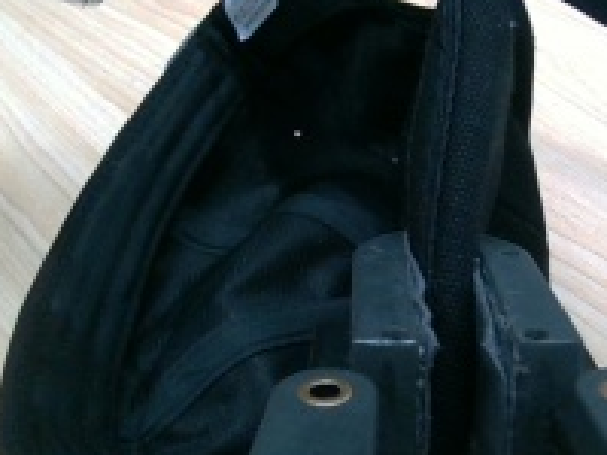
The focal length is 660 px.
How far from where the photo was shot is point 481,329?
85mm

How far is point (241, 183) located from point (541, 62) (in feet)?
0.76

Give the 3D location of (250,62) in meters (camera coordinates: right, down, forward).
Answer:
(-0.012, -0.039, 0.159)

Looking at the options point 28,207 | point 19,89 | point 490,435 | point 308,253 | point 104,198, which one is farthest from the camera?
point 19,89

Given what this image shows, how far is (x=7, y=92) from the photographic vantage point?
1.116 feet

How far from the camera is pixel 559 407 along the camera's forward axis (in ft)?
0.23

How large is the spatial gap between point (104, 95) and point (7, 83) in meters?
0.05

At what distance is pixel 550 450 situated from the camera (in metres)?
0.07

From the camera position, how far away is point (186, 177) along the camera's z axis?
0.499 feet

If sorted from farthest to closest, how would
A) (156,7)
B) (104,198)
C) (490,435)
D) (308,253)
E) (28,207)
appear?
(156,7), (28,207), (104,198), (308,253), (490,435)

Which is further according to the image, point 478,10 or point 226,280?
point 226,280

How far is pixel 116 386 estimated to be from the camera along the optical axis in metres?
0.15

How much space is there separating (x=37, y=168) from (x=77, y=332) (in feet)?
0.56

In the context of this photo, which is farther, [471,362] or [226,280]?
[226,280]

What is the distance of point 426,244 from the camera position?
0.302 ft

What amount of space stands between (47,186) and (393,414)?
0.24 metres

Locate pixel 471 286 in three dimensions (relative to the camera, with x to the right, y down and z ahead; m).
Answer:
(0.024, 0.008, 0.090)

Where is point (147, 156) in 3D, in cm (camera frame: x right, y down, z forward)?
(-3.4, -1.6, 15.2)

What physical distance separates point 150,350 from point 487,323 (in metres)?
0.09

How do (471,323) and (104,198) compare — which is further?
(104,198)

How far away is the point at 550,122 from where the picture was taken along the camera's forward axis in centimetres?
29.0

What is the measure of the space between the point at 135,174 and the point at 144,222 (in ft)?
0.04

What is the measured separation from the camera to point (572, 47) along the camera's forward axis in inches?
13.13
